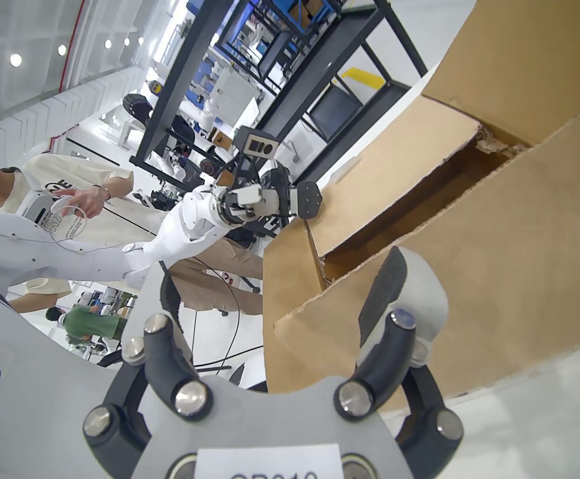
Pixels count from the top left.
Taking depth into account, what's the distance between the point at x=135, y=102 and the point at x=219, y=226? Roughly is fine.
roughly 1671 mm
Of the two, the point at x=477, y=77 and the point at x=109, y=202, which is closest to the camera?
The point at x=477, y=77, by the look of it.
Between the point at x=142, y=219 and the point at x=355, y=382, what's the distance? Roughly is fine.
Straight line: 918 mm.
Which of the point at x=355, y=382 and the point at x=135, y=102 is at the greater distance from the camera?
the point at x=135, y=102
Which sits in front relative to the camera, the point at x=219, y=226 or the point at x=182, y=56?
The point at x=219, y=226 is closest.
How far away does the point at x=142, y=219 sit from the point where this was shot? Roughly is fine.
Close to 790 mm.
